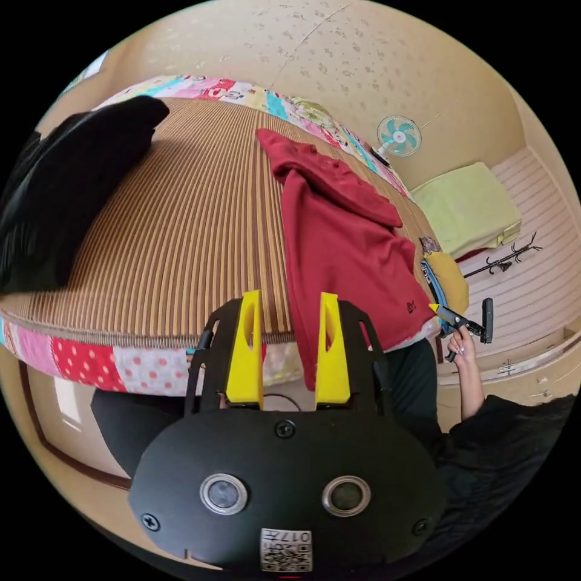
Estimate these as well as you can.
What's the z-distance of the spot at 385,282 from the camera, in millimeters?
Around 341 mm.
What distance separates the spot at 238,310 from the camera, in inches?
Around 4.0 in.
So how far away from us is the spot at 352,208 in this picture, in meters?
Around 0.375 m.
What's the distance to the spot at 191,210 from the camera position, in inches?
Around 7.6 in.
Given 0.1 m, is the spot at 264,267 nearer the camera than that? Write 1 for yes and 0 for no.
0
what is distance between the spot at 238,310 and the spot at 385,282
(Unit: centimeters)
Around 33.9 cm.
